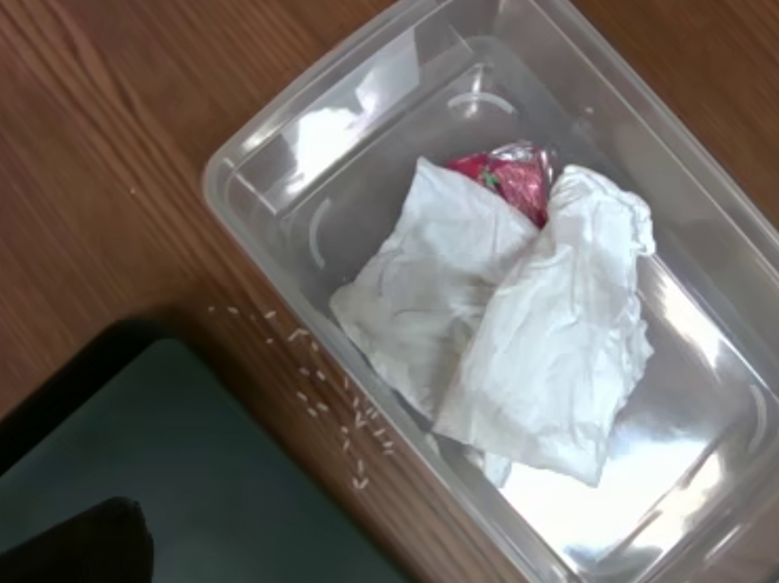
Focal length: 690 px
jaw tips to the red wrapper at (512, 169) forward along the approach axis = 12.2 inches.
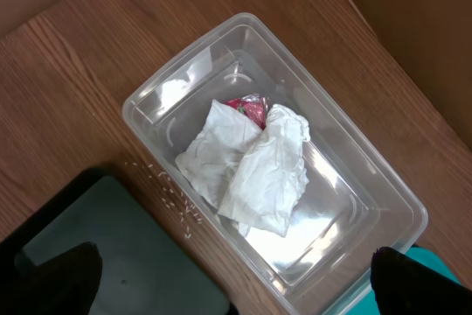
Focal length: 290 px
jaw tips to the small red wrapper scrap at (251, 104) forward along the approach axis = 12.2 inches.
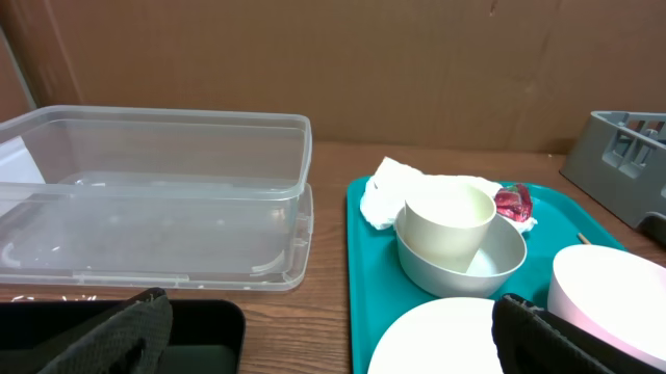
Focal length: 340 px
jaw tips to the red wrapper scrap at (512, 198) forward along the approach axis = 11.3 inches.
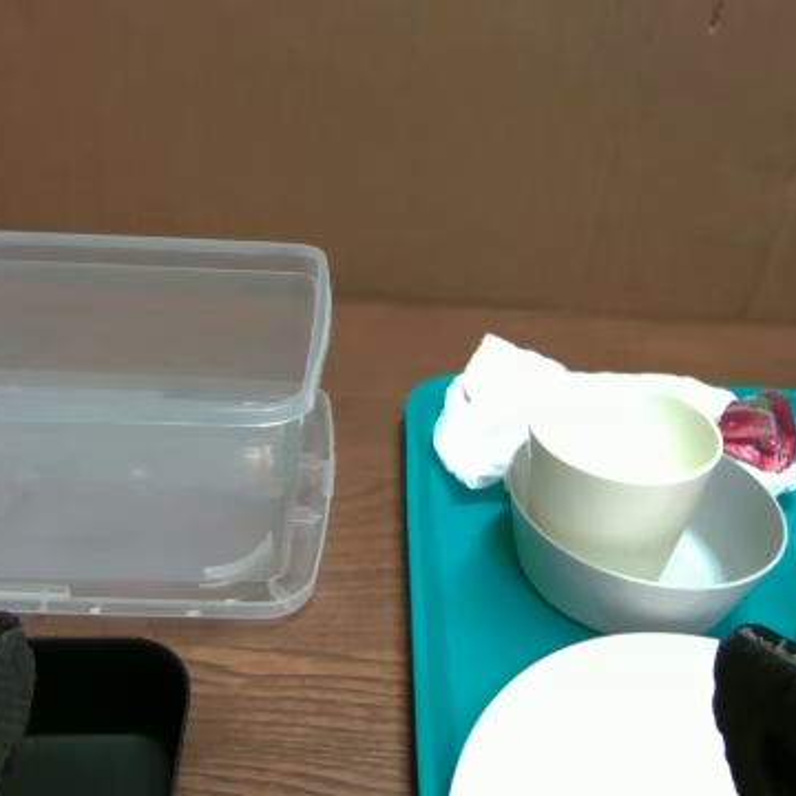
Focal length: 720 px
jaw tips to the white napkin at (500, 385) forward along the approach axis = 13.0 inches.
